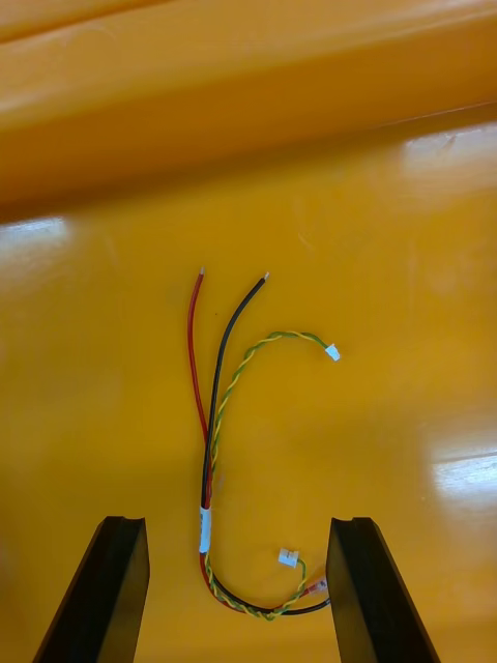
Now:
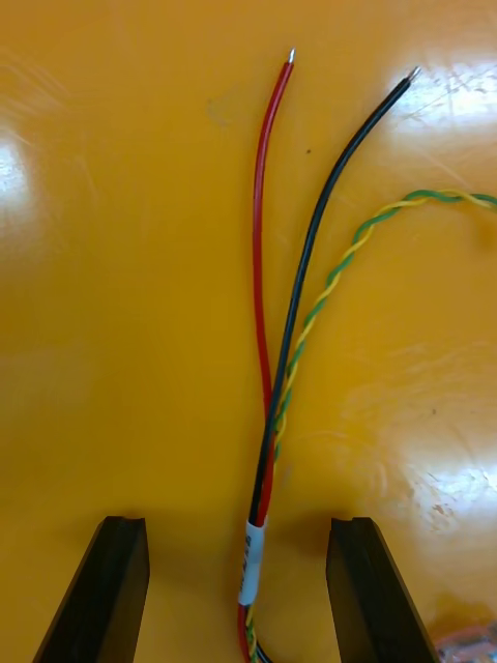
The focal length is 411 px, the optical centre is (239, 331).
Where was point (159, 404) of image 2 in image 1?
[148, 442]
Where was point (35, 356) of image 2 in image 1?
[81, 419]
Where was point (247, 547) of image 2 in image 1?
[201, 520]
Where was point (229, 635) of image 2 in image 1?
[197, 571]
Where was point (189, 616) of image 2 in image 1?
[174, 559]
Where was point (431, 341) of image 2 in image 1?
[295, 406]
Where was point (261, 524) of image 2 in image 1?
[208, 507]
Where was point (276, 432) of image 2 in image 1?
[213, 456]
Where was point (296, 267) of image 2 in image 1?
[215, 371]
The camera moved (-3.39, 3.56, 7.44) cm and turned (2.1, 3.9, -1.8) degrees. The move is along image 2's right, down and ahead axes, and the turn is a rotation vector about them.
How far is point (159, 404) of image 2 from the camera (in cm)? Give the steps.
Same point in image 1: (148, 442)
Lens distortion: small
With the camera's turn undone = (148, 442) rotated by (-2.1, -3.9, 1.8) degrees = (113, 457)
Parallax in y = 457 − 404 = 53 px
Pixels from centre = 457 − 331 = 126 px
Depth = (focal length × move down − pixels from centre × move ahead) / parallax = (411 × 3.56 − 126 × 7.44) / 53 = (1463.16 − 937.44) / 53 = 525.72 / 53 = 9.9 cm
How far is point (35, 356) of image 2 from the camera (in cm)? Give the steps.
Same point in image 1: (81, 419)
Lens distortion: small
With the camera's turn undone = (81, 419) rotated by (-2.1, -3.9, 1.8) degrees = (43, 432)
Parallax in y = 432 − 356 = 76 px
Pixels from centre = 432 − 331 = 101 px
Depth = (focal length × move down − pixels from centre × move ahead) / parallax = (411 × 3.56 − 101 × 7.44) / 76 = (1463.16 − 751.44) / 76 = 711.72 / 76 = 9.4 cm
